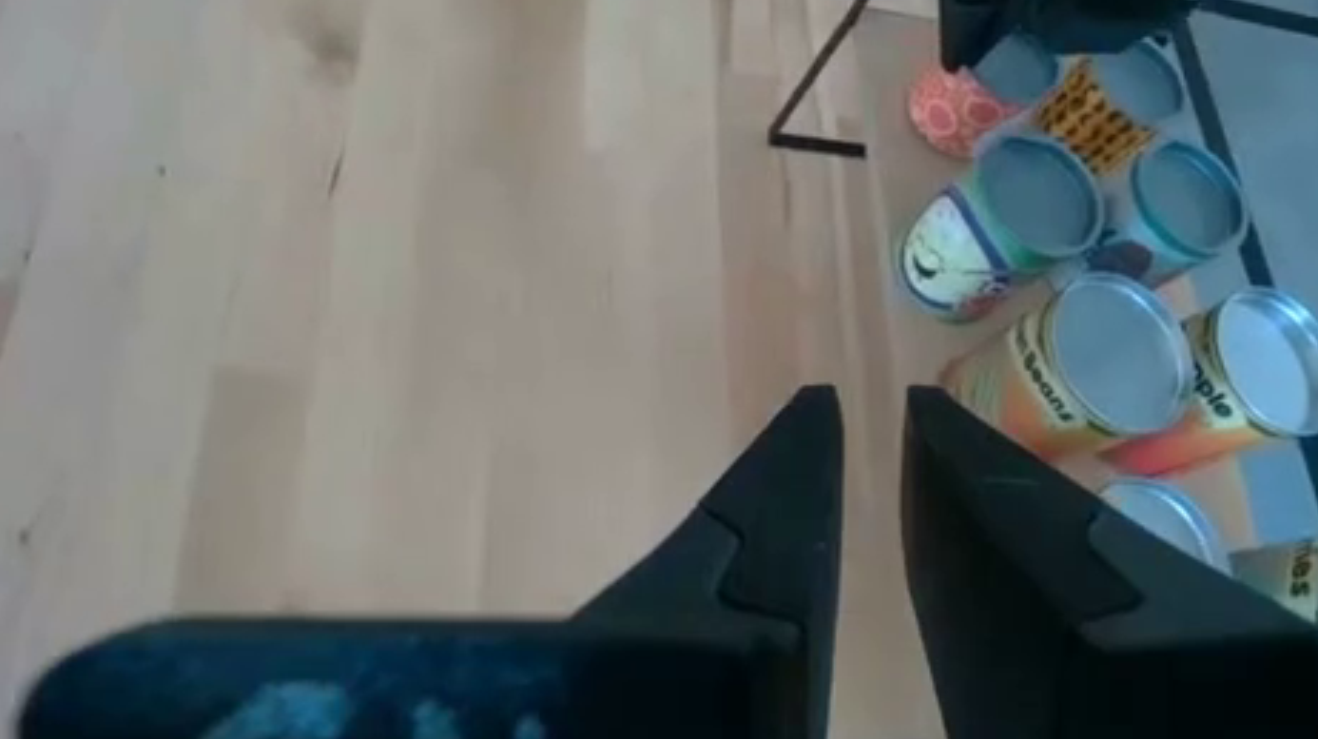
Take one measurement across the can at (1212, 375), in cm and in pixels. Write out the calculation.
Real size ~ 6.2 cm
Edges: (1195, 315), (1234, 452)
Size in pixels = sqrt((1234 - 1195)**2 + (452 - 315)**2) = 142 px
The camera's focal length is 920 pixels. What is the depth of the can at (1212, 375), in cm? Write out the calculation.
Depth = focal length * real size / size in pixels = 920 * 6.2 / 142 = 40.2 cm
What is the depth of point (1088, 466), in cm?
45.6
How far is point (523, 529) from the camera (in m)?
0.502
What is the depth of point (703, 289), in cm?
60.0
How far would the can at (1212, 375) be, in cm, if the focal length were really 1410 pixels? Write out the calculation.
Depth = focal length * real size / size in pixels = 1410 * 6.2 / 142 = 61.6 cm
